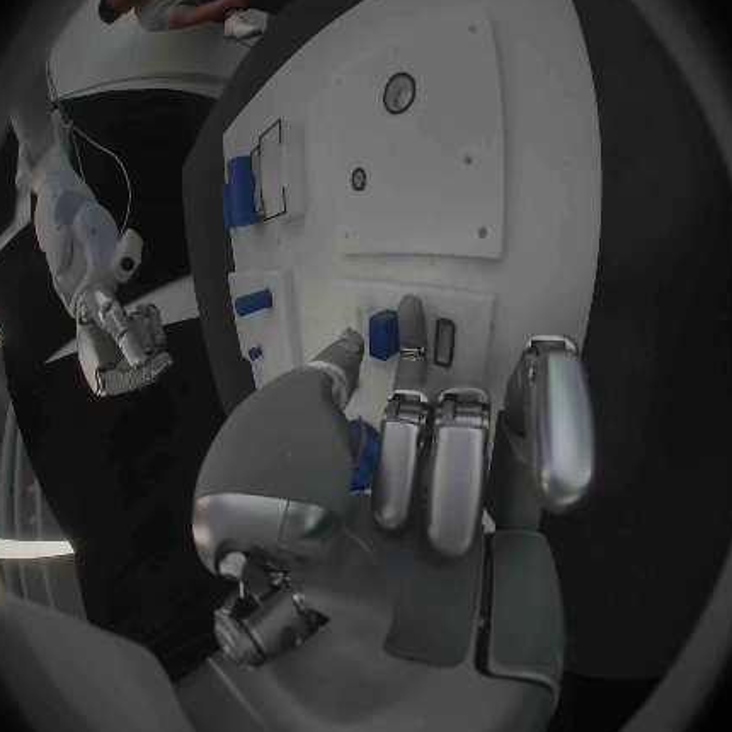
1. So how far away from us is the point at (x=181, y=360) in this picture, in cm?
roughly 132.6 cm
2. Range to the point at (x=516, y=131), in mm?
roughly 76 mm
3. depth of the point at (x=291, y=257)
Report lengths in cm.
roughly 21.1 cm
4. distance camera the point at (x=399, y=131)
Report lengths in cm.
roughly 10.5 cm
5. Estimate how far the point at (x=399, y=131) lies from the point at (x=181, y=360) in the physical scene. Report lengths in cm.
roughly 178.7 cm
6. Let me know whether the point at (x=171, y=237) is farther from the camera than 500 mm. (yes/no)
yes
